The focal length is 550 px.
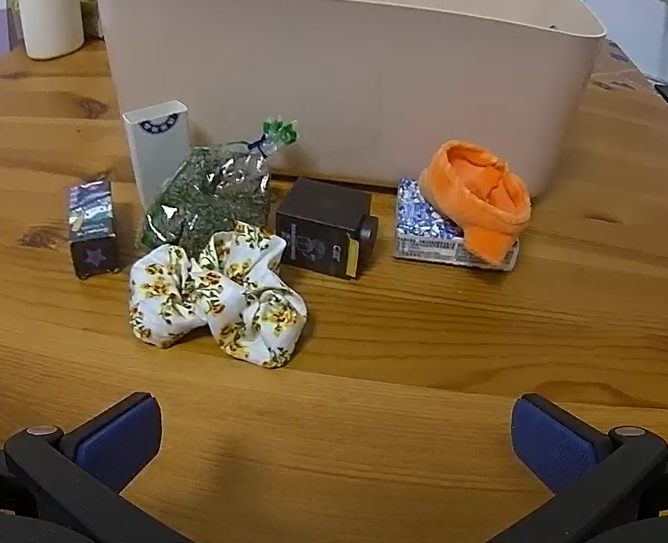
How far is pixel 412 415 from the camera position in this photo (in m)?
0.218

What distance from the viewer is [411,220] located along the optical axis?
279 mm

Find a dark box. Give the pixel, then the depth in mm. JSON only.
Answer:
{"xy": [326, 235], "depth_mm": 260}

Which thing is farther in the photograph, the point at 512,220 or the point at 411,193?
the point at 411,193

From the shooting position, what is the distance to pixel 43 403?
20.7 centimetres

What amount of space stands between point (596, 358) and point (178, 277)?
20.2 centimetres

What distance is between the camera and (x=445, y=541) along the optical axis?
177 millimetres

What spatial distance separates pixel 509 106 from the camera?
10.71 inches

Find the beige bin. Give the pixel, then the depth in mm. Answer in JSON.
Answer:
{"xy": [348, 69], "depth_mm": 268}

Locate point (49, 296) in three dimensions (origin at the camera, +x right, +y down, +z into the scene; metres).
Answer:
(-0.144, 0.013, 0.252)

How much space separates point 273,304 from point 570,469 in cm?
15.5

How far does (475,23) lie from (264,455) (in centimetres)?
21.6

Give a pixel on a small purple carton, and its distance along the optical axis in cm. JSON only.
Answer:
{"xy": [94, 232], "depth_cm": 25.3}

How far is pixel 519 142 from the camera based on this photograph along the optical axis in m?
0.289

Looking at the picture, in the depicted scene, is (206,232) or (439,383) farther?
(206,232)

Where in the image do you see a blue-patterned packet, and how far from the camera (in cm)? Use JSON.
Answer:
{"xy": [425, 232], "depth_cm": 27.5}

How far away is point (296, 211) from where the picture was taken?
0.858 ft

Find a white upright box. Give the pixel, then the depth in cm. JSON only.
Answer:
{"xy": [156, 150], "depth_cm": 28.0}

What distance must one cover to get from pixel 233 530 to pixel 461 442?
95 mm

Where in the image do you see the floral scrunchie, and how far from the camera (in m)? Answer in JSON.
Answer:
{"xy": [215, 302], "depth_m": 0.224}

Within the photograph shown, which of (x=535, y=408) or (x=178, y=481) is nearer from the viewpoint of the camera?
(x=535, y=408)

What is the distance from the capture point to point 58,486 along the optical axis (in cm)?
7.0

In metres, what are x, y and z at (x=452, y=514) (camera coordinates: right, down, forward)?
(0.043, 0.090, 0.185)
